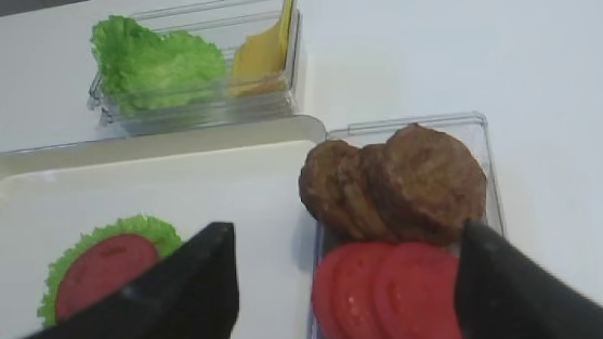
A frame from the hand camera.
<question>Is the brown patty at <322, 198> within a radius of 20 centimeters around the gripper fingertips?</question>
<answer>Nope.</answer>
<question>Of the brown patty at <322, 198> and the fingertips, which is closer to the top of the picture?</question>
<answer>The brown patty at <322, 198>.</answer>
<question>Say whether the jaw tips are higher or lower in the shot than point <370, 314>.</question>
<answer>Higher.</answer>
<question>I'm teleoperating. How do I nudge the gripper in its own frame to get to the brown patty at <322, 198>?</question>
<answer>1.7 centimeters left, then 10.1 centimeters down, then 23.4 centimeters forward.</answer>
